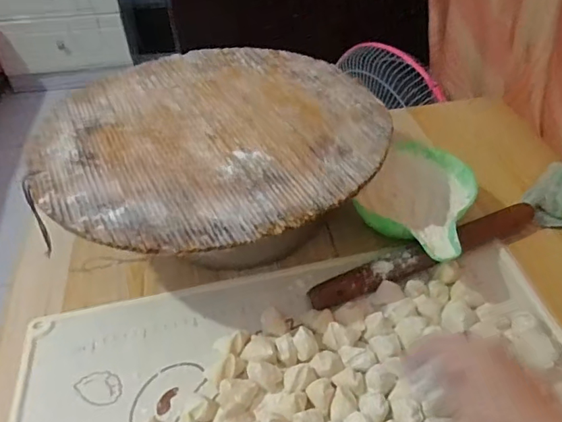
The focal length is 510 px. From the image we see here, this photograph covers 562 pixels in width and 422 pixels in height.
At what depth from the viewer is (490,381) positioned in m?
0.346

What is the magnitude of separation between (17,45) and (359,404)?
1904 mm

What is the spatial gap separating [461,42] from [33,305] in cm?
76.1

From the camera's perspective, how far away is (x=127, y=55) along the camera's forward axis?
1975mm

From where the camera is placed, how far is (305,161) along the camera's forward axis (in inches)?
19.11

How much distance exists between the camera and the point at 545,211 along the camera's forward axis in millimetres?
592

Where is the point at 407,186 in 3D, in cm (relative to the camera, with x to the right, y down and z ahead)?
(15.3, -2.9, 59.8)

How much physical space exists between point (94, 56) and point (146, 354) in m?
1.702

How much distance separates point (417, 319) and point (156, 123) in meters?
0.337

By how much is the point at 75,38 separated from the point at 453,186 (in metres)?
1.719

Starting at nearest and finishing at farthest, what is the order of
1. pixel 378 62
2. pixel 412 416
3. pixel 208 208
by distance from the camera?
pixel 412 416
pixel 208 208
pixel 378 62

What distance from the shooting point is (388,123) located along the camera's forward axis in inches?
21.08

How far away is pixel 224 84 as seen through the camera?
0.611 m

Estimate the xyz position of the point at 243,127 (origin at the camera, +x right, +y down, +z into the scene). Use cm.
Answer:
(-3.7, -8.7, 53.5)

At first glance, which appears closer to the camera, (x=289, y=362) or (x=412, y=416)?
(x=412, y=416)

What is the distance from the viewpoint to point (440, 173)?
597 mm

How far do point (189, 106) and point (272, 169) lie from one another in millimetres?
153

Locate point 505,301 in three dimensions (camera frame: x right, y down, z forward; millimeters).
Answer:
(234, 94, 509)

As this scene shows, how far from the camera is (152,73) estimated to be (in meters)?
0.644

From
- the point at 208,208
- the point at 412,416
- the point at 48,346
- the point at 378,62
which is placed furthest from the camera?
the point at 378,62

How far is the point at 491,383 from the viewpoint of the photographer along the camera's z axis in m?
0.346

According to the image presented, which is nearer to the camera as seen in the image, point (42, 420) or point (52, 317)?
point (42, 420)
